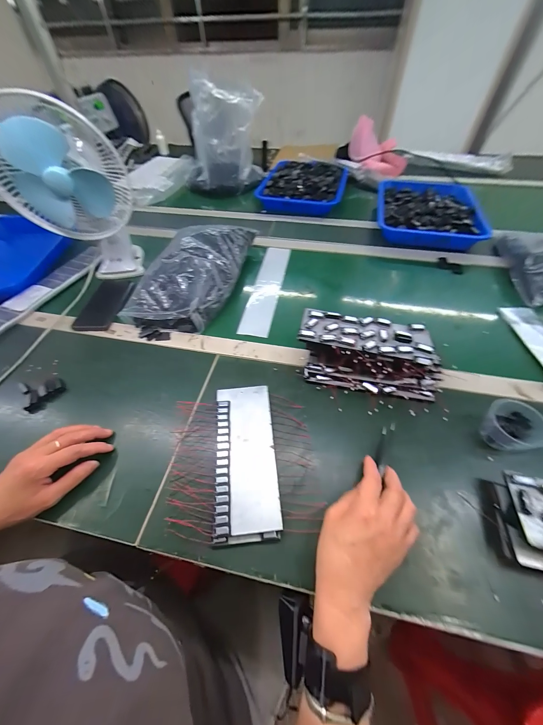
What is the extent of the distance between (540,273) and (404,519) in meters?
0.611

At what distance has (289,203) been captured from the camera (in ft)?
2.591

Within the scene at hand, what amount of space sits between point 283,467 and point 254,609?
0.994ft

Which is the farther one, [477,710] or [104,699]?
[477,710]

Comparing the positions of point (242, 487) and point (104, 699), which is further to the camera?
point (242, 487)

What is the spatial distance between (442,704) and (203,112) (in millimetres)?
1848

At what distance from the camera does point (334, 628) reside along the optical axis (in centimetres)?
23.4

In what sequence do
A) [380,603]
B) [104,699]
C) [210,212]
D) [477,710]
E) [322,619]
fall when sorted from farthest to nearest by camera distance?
[210,212] → [477,710] → [380,603] → [322,619] → [104,699]

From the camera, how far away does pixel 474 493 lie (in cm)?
33.6

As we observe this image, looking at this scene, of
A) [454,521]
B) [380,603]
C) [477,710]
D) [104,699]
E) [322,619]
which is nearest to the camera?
[104,699]

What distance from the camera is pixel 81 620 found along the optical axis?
0.214 metres

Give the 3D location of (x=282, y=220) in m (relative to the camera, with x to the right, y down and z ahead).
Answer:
(0.033, -0.418, 0.783)

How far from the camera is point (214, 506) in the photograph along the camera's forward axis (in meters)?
0.315

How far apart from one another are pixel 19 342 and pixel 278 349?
49.4 centimetres

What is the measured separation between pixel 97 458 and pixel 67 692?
235 millimetres

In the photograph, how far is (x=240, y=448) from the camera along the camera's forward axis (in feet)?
1.178

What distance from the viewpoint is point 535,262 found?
0.558m

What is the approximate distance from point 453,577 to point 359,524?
126mm

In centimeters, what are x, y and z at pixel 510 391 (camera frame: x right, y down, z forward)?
(38.7, 4.9, 42.2)

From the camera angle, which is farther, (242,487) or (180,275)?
(180,275)

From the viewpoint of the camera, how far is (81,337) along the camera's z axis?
0.517 meters

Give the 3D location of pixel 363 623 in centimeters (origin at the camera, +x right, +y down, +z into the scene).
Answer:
(8.7, 24.6, 24.2)

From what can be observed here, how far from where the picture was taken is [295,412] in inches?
15.93
